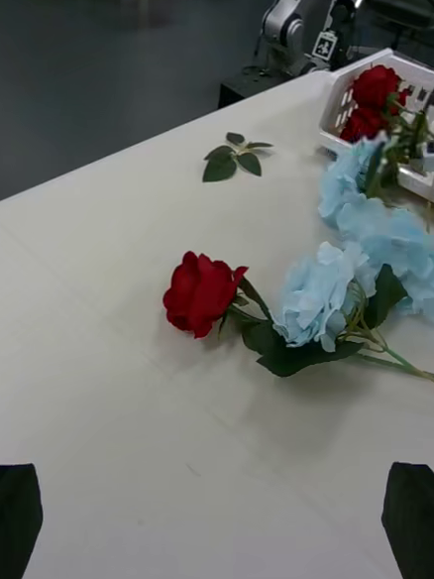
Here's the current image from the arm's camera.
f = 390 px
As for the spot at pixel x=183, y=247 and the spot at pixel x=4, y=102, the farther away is the spot at pixel x=4, y=102.
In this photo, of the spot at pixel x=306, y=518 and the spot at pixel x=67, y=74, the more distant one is the spot at pixel x=67, y=74.
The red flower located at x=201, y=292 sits 36.8 centimeters from the camera.
